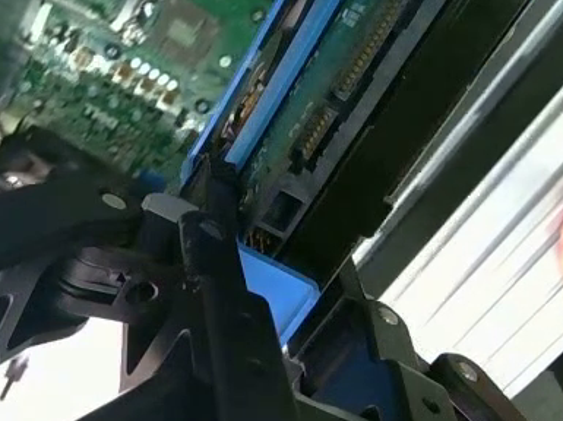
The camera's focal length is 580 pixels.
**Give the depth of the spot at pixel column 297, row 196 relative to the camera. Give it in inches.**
5.1 inches

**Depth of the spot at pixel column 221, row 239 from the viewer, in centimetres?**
11.2 centimetres

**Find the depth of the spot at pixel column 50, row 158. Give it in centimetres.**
35.5 centimetres

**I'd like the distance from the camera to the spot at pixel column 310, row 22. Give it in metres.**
0.153 metres

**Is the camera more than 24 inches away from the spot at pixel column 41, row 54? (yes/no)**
no

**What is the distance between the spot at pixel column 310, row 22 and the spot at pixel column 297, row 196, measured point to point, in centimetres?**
5.1 centimetres

